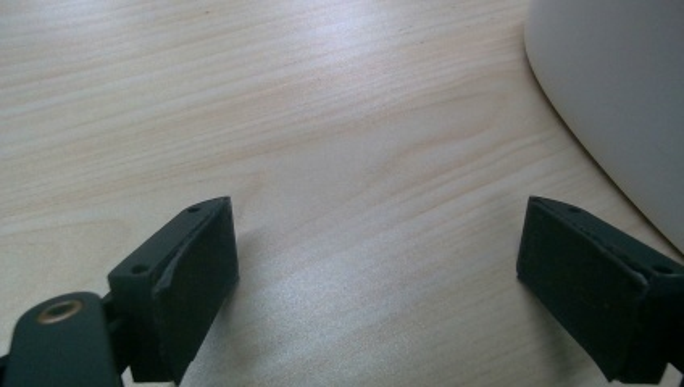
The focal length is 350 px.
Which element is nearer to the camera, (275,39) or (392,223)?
(392,223)

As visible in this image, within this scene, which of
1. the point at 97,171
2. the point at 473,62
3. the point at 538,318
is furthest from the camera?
the point at 473,62

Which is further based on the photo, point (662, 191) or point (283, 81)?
point (283, 81)

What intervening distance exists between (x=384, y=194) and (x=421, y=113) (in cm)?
3.9

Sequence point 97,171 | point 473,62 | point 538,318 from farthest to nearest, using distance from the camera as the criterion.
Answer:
point 473,62 > point 97,171 > point 538,318

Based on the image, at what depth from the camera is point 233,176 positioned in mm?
123

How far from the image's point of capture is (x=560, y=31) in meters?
0.125

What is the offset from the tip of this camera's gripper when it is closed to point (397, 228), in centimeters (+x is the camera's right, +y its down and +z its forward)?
(0.9, 0.4, 0.1)

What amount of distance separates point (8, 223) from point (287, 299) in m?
0.096

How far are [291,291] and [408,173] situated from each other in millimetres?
57

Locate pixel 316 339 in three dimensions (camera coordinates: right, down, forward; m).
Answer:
(-0.007, 0.041, 0.099)

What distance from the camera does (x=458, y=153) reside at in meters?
0.128

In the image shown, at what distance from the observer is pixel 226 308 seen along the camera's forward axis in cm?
10.3

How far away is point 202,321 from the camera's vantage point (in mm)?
74

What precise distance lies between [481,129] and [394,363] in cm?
8.9

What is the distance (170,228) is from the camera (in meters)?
0.074

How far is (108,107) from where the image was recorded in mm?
137

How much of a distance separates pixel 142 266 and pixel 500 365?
94mm

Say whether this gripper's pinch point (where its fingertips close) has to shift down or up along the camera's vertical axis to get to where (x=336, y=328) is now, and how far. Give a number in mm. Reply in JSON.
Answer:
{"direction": "down", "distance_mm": 31}

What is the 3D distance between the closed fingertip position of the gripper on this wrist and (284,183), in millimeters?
33

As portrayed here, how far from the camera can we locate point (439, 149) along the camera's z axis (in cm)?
12.9

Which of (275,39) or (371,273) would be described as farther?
(275,39)

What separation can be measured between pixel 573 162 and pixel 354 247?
8.8 cm

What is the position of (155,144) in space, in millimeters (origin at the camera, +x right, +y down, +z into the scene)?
(-69, -18, 129)

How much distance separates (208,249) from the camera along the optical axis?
0.255 ft

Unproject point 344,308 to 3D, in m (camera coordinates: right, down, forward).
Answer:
(0.001, 0.034, 0.103)

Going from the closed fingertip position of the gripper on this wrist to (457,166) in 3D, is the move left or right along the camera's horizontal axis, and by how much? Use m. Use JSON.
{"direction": "right", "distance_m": 0.032}
